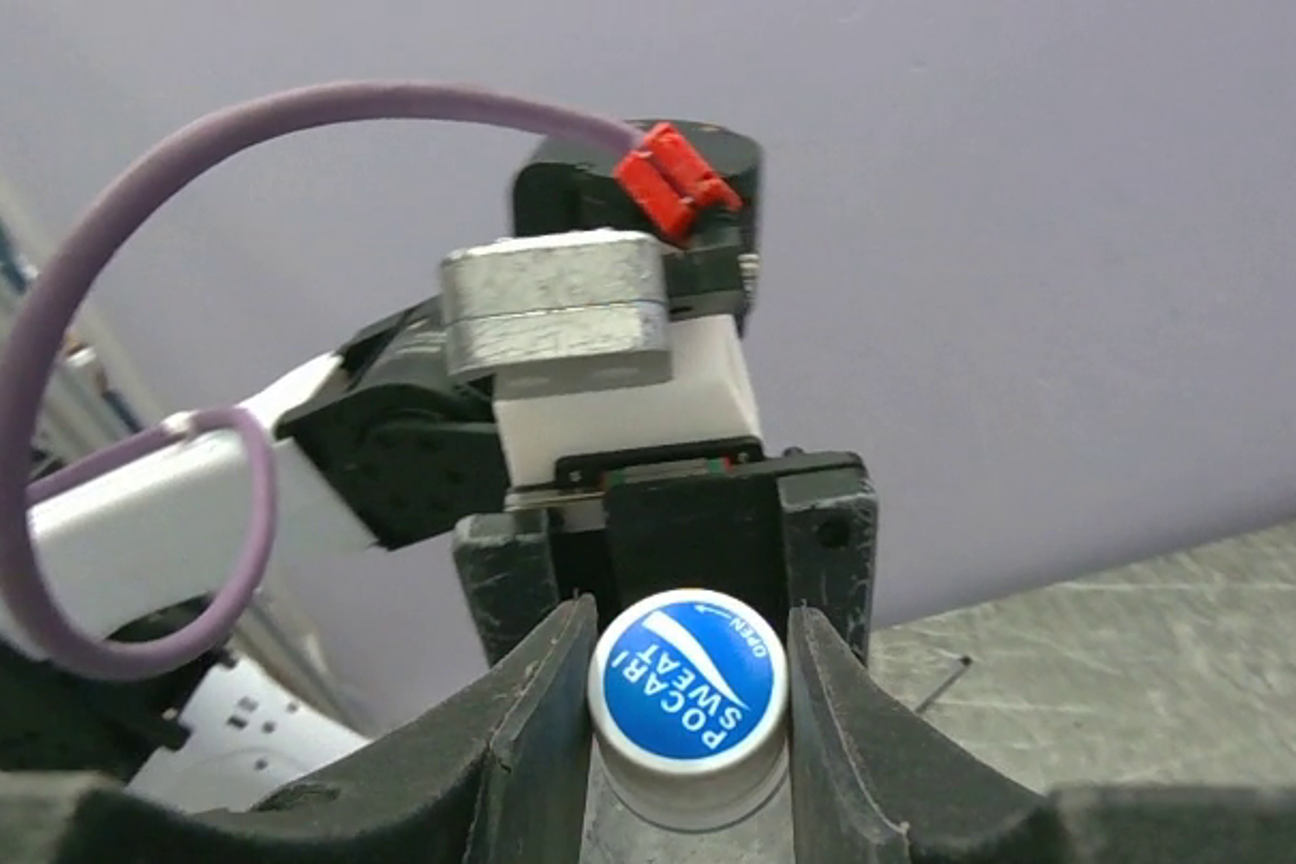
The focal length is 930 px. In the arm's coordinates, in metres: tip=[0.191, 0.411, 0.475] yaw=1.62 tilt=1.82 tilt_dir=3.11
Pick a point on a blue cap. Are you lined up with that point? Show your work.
Blue cap: pixel (687, 681)
Where the gripper would land if lowered straight down: below the picture
Error right in the picture ≈ 0.002 m
Error up in the picture ≈ -0.019 m (as if seen from straight overhead; perspective puts the point's pixel above the landing spot)
Picture right, in the arm's axes = (cos(yaw), sin(yaw)) = (cos(1.62), sin(1.62)) = (-0.049, 0.999)
Picture up, in the arm's axes = (-sin(yaw), cos(yaw)) = (-0.999, -0.049)
Move = error right × picture right + error up × picture up = 0.002 × (-0.049, 0.999) + (-0.019) × (-0.999, -0.049) = (0.019, 0.003) m
Goal = tip + move = (0.191, 0.411) + (0.019, 0.003) = (0.210, 0.414) m
Distance to move = √(0.019² + 0.003²) = 0.019 m
Lined up (within 0.02 m)? 0.019 < 0.02, so yes
